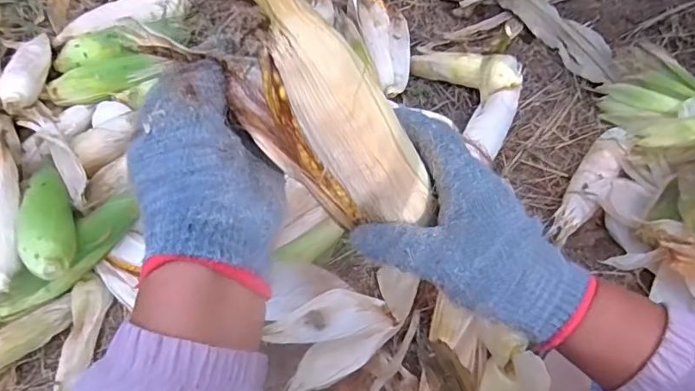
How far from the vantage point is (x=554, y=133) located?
905mm

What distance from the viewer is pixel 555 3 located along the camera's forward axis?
1.062 meters

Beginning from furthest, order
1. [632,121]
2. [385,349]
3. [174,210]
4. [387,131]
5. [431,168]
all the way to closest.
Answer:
1. [632,121]
2. [385,349]
3. [431,168]
4. [387,131]
5. [174,210]

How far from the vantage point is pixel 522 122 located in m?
0.922

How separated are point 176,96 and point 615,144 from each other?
2.651 feet

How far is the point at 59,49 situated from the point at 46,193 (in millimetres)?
426

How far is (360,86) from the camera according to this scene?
0.811 feet

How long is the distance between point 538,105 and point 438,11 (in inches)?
12.18

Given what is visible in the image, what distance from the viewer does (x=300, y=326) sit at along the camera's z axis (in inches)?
27.91

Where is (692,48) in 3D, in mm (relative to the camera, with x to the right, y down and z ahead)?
(712, -302, 976)

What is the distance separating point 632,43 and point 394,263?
91.0cm

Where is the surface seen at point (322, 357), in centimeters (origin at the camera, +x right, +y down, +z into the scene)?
(-3.4, 22.8, 69.7)

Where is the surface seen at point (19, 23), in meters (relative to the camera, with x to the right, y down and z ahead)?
(-0.669, -0.352, 1.029)

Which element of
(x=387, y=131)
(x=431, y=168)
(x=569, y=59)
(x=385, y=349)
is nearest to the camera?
(x=387, y=131)

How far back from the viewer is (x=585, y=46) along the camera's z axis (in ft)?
3.183

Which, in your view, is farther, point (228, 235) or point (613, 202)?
point (613, 202)

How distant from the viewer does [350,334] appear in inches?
28.05

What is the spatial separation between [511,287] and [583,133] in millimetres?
742

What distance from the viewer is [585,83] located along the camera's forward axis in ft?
3.100

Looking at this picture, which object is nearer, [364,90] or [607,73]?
[364,90]

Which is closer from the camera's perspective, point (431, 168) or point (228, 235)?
point (228, 235)

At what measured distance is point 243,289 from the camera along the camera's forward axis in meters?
0.254

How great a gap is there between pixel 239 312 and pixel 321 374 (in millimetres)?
478
